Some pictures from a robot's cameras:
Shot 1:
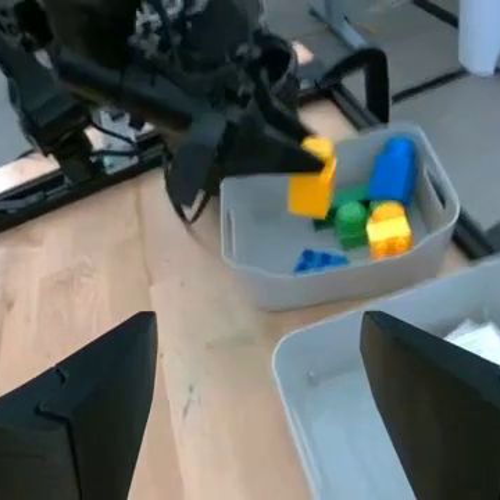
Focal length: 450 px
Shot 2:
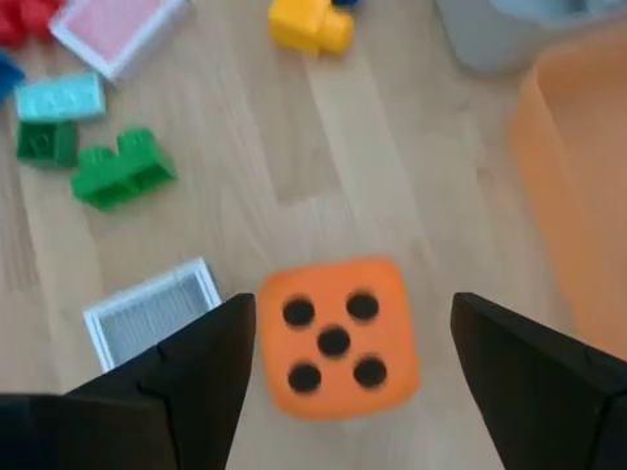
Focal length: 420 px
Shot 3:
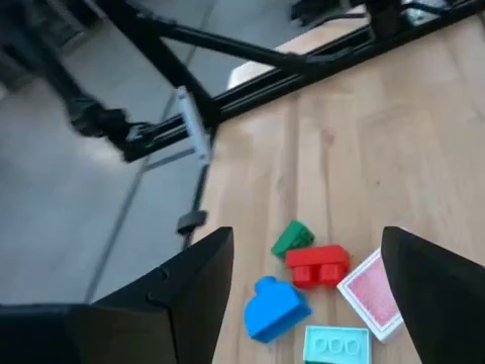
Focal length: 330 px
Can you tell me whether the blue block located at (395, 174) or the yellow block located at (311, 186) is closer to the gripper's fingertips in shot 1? yellow block
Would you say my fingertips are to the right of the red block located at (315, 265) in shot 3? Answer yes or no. no
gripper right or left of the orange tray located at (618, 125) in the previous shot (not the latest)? left
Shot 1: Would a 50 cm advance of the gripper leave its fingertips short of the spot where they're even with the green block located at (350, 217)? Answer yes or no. no
